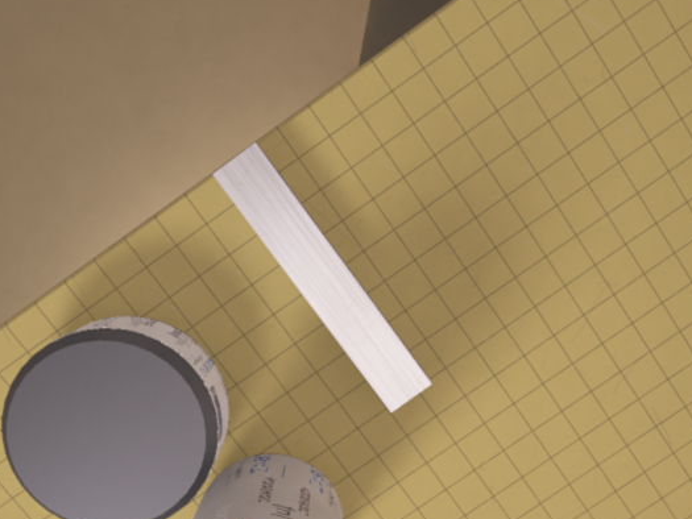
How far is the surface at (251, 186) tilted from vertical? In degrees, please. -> 90
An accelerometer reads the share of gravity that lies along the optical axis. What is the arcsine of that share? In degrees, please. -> 85
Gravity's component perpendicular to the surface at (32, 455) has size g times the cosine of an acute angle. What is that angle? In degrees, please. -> 0
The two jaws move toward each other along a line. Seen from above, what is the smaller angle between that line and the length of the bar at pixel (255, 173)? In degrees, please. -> 55
